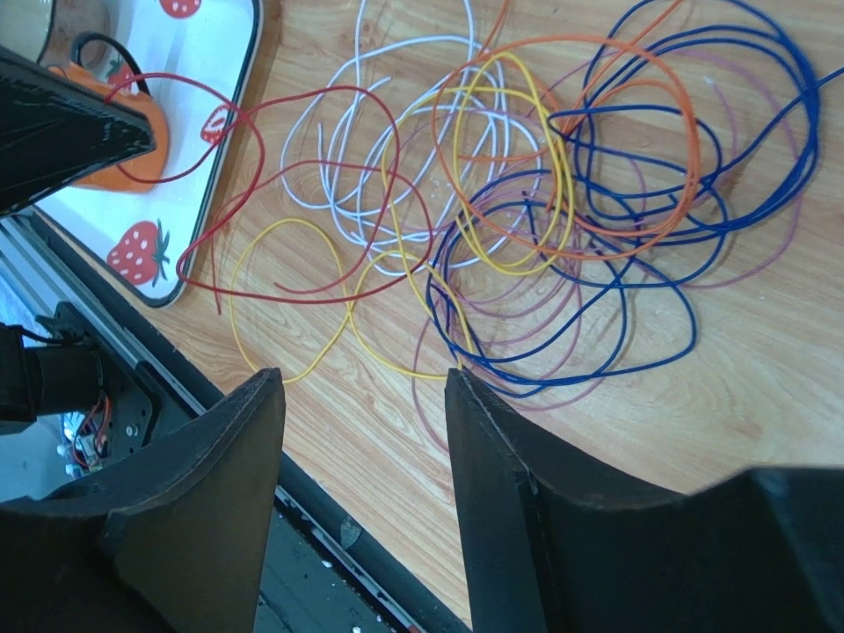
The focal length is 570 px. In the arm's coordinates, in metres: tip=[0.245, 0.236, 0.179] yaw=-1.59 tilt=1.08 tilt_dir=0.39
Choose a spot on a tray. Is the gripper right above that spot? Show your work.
Tray: pixel (190, 38)
Where the gripper would land: (564, 363)
Offset right in the image ≈ -0.293 m
Offset up in the image ≈ 0.264 m
Image right, in the arm's axes = (cos(yaw), sin(yaw)) = (cos(-1.59), sin(-1.59)) = (-0.019, -1.000)
Image up, in the arm's axes = (-sin(yaw), cos(yaw)) = (1.000, -0.019)
Move = offset right * image right + offset up * image up = -0.293 * (-0.019, -1.000) + 0.264 * (1.000, -0.019) = (0.270, 0.288) m
Goal = tip + move = (0.245, 0.236) + (0.270, 0.288) = (0.515, 0.524) m
Length of the move = sqrt(0.270^2 + 0.288^2) = 0.395 m
Lined up (within 0.02 m)? 0.395 >= 0.02, so no
